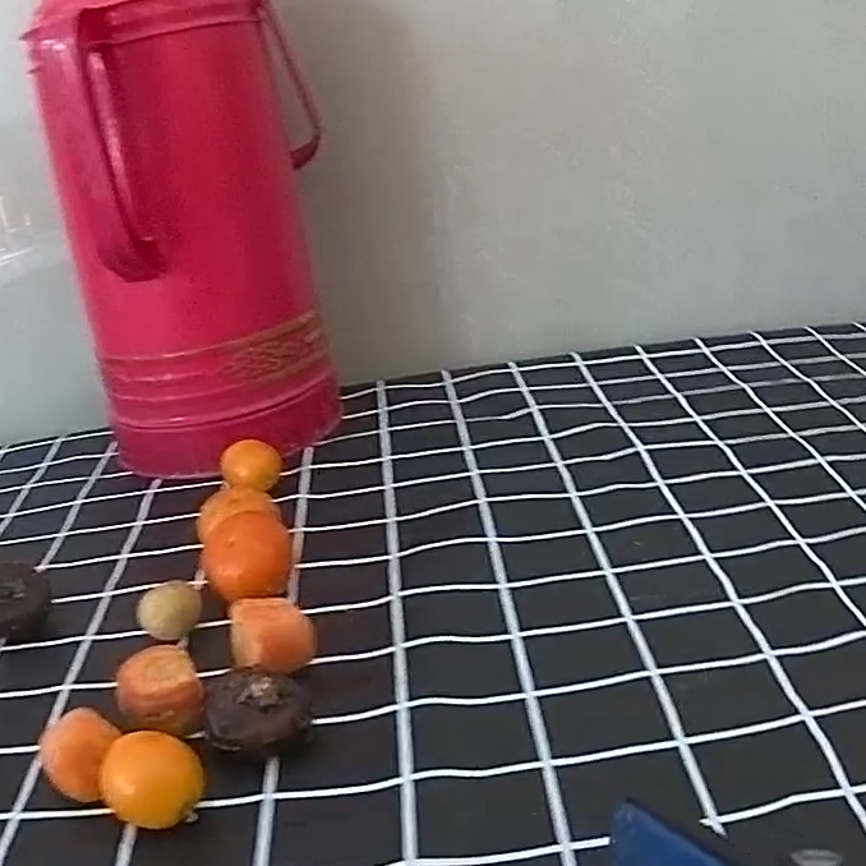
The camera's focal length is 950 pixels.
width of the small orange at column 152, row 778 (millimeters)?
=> It's about 32 millimeters across.
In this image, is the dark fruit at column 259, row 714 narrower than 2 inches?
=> yes
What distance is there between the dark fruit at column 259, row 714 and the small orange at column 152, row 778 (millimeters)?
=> About 45 millimeters apart.
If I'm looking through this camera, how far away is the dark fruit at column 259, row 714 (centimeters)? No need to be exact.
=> The dark fruit at column 259, row 714 sits about 32 centimeters away.
